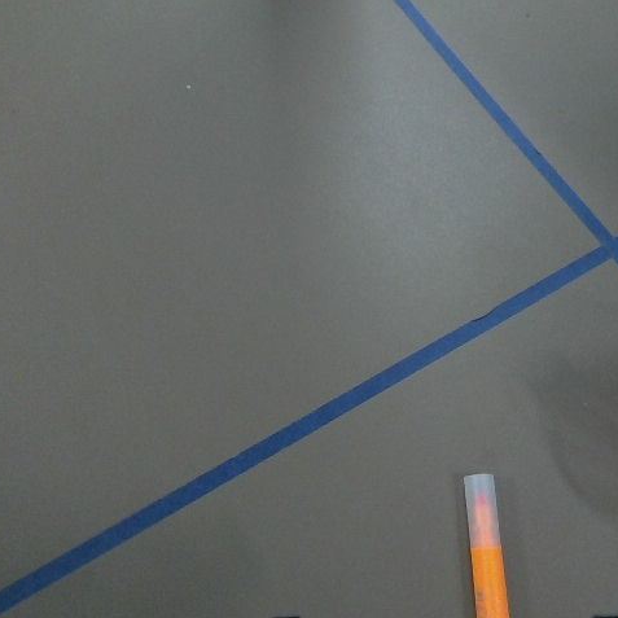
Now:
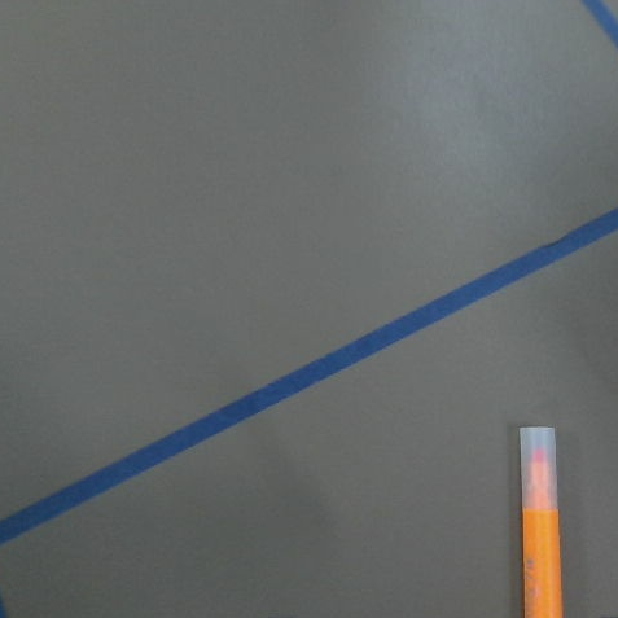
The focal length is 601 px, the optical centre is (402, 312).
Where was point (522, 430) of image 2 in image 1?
[466, 479]
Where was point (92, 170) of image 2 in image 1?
[77, 272]
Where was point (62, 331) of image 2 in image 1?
[49, 416]
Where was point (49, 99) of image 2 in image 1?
[38, 213]
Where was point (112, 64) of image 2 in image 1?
[95, 181]
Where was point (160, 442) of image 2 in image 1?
[140, 513]
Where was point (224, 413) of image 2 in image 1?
[200, 482]
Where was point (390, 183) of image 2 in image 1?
[341, 272]
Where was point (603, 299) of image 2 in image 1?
[527, 362]
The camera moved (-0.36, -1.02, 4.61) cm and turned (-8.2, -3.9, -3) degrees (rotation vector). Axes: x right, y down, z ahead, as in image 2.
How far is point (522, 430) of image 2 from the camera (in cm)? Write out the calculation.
Same point in image 1: (466, 479)
Lens distortion: small
Corrected for the turn = (466, 479) rotated by (8.2, 3.9, 3) degrees = (499, 394)
Parallax in y = 394 − 430 = -36 px
Pixels from centre = 394 − 312 = 82 px
Depth = (focal length × move down − pixels from centre × move ahead) ÷ parallax = (601 × (-1.02) − 82 × 4.61) ÷ (-36) = (-613.02 − 378.02) ÷ (-36) = -991.04 ÷ (-36) = 27.5 cm
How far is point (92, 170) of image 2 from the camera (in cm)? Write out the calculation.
Same point in image 1: (77, 272)
Lens distortion: small
Corrected for the turn = (77, 272) rotated by (8.2, 3.9, 3) degrees = (126, 171)
Parallax in x = 126 − 92 = 34 px
Pixels from centre = 126 − 402 = -276 px
Depth = (focal length × move right − pixels from centre × move ahead) ÷ parallax = (601 × (-0.36) − (-276) × 4.61) ÷ 34 = (-216.36 − (-1272.36)) ÷ 34 = 1056 ÷ 34 = 31.1 cm
